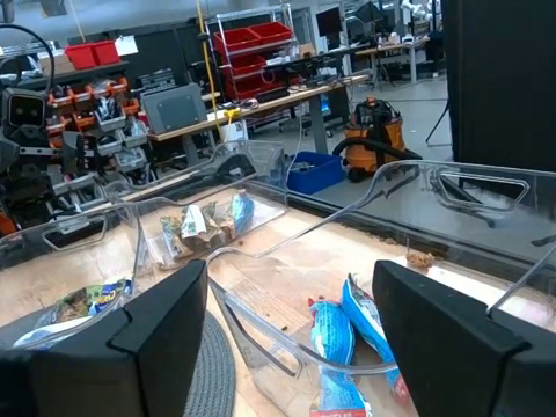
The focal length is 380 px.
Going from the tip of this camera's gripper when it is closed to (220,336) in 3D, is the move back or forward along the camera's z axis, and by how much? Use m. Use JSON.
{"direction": "forward", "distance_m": 0.242}

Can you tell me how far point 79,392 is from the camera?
4.0 centimetres

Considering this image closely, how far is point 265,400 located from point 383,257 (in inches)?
8.60

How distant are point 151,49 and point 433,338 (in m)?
5.166

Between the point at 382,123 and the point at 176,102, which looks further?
the point at 382,123

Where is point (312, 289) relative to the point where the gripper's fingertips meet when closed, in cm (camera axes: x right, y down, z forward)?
(3.2, 6.7, 29.1)

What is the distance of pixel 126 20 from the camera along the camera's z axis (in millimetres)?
4483

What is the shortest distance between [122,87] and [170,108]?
29.7 cm

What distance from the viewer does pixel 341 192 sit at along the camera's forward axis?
284.0cm

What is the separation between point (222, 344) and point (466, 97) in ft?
8.200

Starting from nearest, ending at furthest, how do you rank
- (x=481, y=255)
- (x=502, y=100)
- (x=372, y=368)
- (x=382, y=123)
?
(x=372, y=368)
(x=481, y=255)
(x=502, y=100)
(x=382, y=123)

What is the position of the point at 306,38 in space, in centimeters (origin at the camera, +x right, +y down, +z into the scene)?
(40.1, -247.4, 548.0)

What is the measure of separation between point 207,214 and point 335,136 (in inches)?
139.45

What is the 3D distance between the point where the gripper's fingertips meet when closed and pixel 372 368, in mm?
175

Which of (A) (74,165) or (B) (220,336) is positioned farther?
(A) (74,165)

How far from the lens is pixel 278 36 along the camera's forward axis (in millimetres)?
5077

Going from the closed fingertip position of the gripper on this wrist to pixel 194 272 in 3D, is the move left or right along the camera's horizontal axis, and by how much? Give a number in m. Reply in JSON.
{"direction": "left", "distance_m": 0.025}

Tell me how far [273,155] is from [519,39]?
1966 mm

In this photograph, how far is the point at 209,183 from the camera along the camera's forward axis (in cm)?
80.2

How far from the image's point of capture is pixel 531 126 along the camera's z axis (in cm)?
202.9

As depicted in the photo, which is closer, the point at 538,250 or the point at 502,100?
the point at 538,250

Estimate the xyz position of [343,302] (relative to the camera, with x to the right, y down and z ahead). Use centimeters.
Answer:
(5.5, 8.0, 32.1)

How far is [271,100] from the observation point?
8.810 ft

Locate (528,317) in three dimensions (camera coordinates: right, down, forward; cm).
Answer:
(19.5, 8.6, 30.1)

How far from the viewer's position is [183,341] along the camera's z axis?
3.07 inches

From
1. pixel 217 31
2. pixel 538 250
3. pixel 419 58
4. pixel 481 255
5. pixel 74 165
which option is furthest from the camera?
pixel 419 58

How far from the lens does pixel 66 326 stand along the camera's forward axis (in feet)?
1.122
